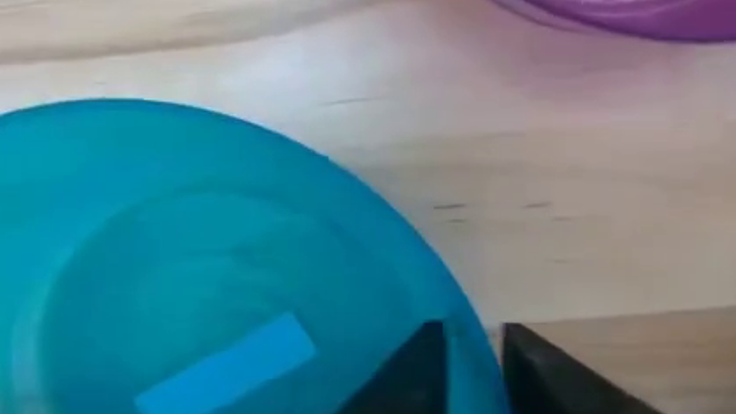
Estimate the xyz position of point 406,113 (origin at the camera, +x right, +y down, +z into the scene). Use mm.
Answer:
(10, -23, 142)

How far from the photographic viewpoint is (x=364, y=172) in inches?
5.65

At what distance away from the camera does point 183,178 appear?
4.67 inches

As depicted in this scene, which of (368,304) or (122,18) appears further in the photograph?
(122,18)

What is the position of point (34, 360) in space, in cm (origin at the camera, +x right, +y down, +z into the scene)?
(-7.4, 3.5, 13.2)

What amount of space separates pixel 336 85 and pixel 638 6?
0.072m

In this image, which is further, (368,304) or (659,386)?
(659,386)

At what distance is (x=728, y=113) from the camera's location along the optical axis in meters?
0.135

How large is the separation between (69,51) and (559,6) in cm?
11.6

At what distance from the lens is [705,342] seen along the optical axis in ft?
0.459

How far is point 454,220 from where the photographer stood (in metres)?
0.143

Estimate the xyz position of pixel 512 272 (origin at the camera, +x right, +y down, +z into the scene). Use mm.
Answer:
(37, 17, 143)

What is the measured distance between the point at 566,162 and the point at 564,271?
0.028m

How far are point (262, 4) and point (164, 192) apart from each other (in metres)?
0.053

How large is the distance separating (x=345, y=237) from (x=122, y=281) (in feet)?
0.167

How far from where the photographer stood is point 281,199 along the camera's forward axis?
118mm

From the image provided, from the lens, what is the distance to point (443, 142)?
0.465ft

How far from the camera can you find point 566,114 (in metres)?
0.139

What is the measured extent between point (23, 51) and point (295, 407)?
4.26 inches

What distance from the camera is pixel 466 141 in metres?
0.141
